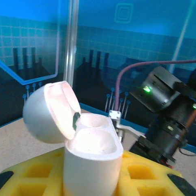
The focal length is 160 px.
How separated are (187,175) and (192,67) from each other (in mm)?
382

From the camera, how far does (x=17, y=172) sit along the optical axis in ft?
0.193

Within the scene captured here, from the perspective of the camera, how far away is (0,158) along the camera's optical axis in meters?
0.462

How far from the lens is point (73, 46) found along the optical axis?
0.829 m

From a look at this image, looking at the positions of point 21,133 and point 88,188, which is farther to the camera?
point 21,133

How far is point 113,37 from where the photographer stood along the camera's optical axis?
728mm

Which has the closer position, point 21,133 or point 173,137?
point 173,137

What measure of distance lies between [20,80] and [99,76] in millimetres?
380

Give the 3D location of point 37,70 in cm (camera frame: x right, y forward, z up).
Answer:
(-28.0, 70.9, 12.8)

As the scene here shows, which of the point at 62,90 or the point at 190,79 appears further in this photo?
the point at 190,79

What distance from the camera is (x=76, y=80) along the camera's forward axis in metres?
0.899

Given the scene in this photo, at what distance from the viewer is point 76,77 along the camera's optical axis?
89.5 cm

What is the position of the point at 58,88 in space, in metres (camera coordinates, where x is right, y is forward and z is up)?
(-0.019, 0.074, 0.004)

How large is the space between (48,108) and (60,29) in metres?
0.795

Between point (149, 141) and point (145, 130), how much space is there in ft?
1.743

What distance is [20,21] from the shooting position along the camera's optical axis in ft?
1.883

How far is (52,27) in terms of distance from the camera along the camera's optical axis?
71.4cm
